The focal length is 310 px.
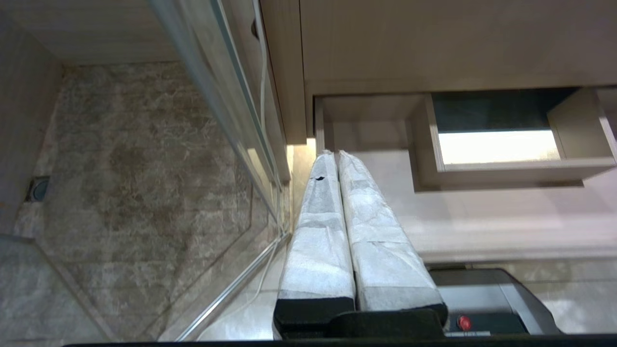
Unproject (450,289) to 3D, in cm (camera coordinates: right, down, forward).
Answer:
(21.3, 16.6, 45.8)

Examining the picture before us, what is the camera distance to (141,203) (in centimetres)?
64.4

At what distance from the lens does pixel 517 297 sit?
0.451 meters

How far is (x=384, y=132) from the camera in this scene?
0.538m

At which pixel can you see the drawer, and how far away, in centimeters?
(481,211), 50.0 centimeters

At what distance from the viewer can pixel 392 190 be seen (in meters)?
0.509

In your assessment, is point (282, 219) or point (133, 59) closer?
point (282, 219)

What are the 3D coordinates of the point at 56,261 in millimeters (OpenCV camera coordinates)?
(-490, 166, 611)

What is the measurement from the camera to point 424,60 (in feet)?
1.231

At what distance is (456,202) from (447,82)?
0.196 m

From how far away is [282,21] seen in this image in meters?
0.316

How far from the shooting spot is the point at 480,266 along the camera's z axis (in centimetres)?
47.6

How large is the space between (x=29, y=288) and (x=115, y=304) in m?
0.174

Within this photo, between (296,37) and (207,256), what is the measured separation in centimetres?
44.8

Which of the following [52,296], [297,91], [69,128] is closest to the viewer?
[297,91]

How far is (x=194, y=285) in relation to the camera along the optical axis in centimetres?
59.3

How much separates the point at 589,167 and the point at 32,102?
105.3cm

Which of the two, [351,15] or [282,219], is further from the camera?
[282,219]
